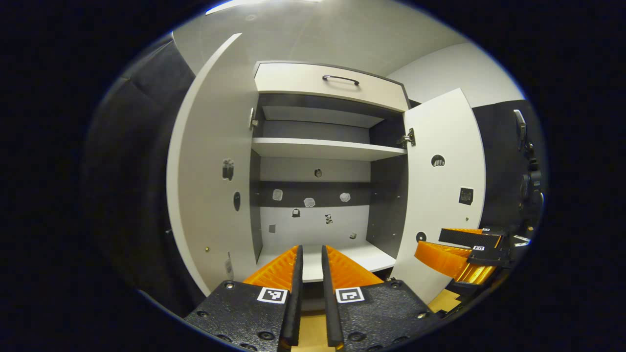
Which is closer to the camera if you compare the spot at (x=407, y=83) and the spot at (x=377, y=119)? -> The spot at (x=377, y=119)
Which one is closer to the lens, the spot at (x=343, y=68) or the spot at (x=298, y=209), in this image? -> The spot at (x=343, y=68)
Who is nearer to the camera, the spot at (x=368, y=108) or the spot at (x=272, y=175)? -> The spot at (x=368, y=108)
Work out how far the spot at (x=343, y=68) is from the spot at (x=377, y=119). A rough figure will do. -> Approx. 13 centimeters
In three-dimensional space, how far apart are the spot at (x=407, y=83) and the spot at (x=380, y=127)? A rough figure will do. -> Approx. 45 centimeters
